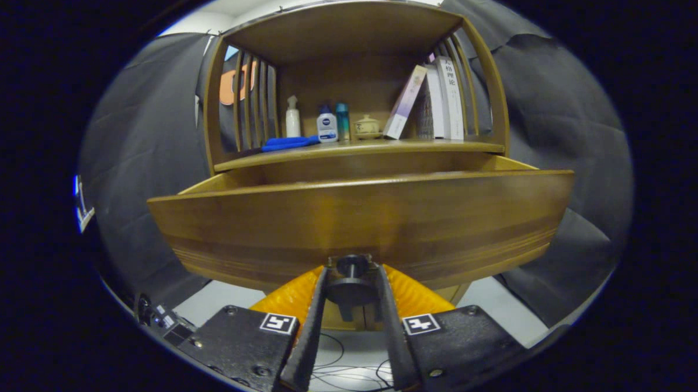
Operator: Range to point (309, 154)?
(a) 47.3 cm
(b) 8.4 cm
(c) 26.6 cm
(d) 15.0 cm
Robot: (c)
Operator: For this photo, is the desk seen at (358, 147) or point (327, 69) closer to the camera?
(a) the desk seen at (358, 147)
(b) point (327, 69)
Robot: (a)
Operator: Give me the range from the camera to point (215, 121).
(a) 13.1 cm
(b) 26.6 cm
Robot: (b)
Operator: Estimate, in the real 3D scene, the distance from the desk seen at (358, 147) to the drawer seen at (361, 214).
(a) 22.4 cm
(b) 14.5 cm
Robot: (b)
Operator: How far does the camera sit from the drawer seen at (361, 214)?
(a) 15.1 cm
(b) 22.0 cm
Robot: (a)
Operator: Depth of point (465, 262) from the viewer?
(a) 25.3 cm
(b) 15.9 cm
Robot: (b)
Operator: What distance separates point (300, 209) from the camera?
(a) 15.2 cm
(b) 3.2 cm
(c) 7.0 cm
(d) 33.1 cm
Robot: (a)
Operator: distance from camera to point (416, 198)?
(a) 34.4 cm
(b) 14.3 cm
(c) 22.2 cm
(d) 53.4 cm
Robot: (b)
